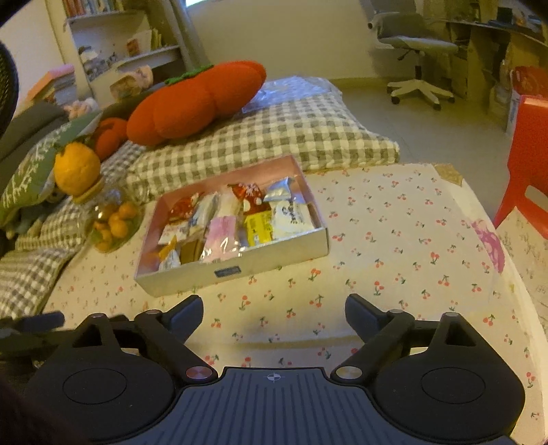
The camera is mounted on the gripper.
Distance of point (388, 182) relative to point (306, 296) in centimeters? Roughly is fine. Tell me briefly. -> In the real scene, point (306, 296) and point (388, 182) are separated by 25 cm, point to point.
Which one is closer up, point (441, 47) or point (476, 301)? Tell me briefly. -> From the camera's viewpoint, the closer of point (441, 47) and point (476, 301) is point (476, 301).
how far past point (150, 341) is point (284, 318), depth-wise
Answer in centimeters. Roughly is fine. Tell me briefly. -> The additional distance from the camera to point (284, 318), beyond point (150, 341), is 20 cm.
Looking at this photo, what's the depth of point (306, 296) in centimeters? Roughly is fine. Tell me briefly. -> The distance between the lens and point (306, 296) is 28 cm.
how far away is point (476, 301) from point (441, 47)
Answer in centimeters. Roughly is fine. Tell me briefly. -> Taking depth into account, point (441, 47) and point (476, 301) are 178 cm apart.
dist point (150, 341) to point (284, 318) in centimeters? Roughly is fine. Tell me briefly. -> The distance separating point (150, 341) and point (284, 318) is roughly 21 cm.
